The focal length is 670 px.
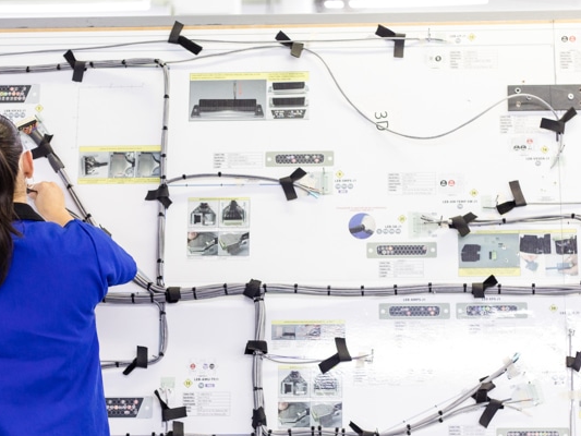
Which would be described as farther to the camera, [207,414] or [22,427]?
[207,414]

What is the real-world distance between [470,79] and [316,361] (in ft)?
2.78

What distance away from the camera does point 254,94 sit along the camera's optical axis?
1825 mm

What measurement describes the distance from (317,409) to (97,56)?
111 centimetres

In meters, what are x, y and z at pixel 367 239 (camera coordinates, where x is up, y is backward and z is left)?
(-0.06, -1.77, -0.20)

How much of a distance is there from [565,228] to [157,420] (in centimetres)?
116

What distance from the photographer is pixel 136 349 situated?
1717 mm

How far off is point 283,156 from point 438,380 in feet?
2.32

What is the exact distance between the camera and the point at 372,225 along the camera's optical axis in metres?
1.77

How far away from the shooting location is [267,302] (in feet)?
5.69

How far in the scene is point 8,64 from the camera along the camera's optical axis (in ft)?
6.04

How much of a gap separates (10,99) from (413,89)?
1085 mm

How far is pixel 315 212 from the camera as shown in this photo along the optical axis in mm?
1774

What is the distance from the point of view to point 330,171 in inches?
70.5

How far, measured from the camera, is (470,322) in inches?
68.4

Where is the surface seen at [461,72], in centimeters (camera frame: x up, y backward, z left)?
(38, -182, -45)

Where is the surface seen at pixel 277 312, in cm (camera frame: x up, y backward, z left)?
(-24, -173, 3)

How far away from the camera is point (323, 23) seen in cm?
185

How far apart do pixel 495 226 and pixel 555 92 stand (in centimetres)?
39

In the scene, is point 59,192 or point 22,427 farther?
point 59,192
